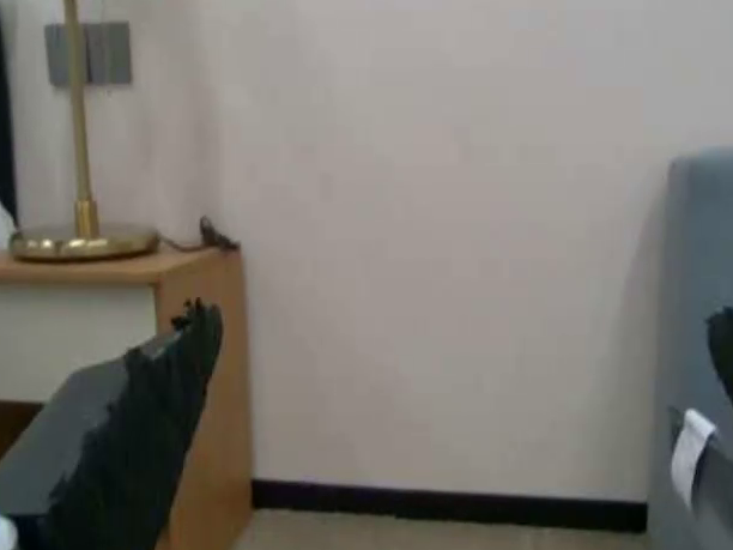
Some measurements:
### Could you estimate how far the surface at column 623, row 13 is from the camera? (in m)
Somewhere near 1.049 metres.

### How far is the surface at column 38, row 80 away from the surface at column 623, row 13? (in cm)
Just about 115.9 centimetres.

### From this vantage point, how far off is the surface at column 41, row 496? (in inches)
2.9 inches from the camera.

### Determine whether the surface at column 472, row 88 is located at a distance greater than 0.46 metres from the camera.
Yes.

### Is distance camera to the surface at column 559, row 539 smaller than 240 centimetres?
Yes.

